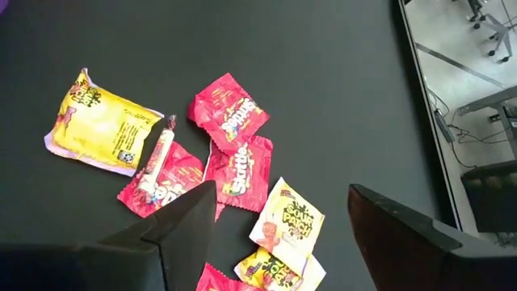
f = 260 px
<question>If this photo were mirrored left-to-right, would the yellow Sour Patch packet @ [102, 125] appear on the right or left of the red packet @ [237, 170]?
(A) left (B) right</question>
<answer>(B)</answer>
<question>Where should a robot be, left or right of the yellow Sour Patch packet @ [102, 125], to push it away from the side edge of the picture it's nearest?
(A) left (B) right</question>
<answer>(A)</answer>
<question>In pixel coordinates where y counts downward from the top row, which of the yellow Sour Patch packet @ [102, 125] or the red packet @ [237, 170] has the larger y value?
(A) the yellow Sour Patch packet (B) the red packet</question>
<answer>(B)</answer>
